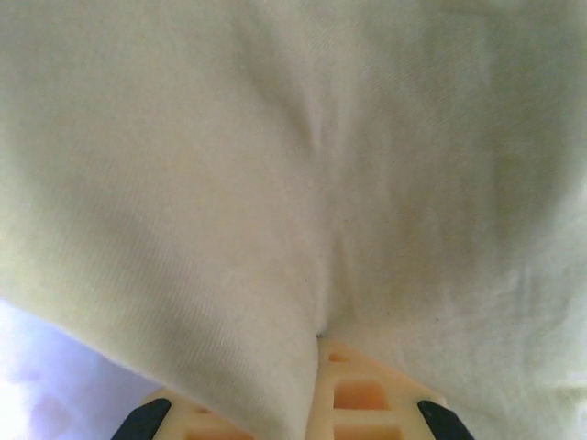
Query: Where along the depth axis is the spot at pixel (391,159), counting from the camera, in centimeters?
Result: 8.2 centimeters
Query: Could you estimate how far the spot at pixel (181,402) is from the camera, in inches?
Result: 2.5 inches
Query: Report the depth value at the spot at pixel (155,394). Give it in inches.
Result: 2.6 inches
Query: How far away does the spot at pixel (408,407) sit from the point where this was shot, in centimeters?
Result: 6.1 centimeters
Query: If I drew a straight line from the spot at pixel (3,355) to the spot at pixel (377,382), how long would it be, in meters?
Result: 0.076 meters
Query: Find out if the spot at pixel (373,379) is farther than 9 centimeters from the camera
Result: no
